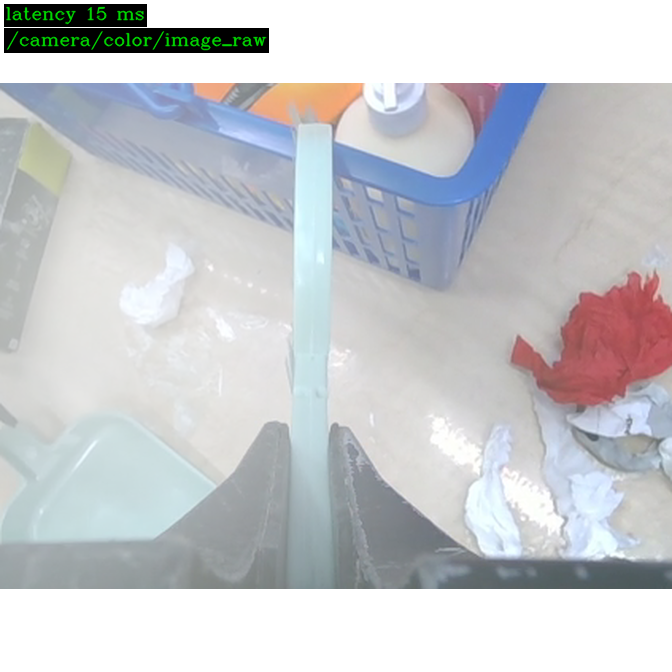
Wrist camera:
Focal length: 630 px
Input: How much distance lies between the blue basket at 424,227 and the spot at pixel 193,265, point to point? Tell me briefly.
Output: 21 centimeters
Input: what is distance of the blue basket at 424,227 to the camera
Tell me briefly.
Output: Roughly 31 centimeters.
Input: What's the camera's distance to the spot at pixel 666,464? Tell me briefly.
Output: About 38 centimeters.
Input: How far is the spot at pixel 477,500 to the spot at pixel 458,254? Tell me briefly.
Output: ~15 centimeters
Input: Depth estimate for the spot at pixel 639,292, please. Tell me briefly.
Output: I'd estimate 39 centimeters.
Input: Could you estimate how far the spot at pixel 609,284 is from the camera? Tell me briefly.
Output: Depth: 42 centimeters.
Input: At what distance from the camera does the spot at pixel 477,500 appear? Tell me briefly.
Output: Approximately 39 centimeters.
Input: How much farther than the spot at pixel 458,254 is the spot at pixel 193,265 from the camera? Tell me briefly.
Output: 8 centimeters.
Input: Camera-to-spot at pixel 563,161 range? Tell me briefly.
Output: I'd say 45 centimeters.
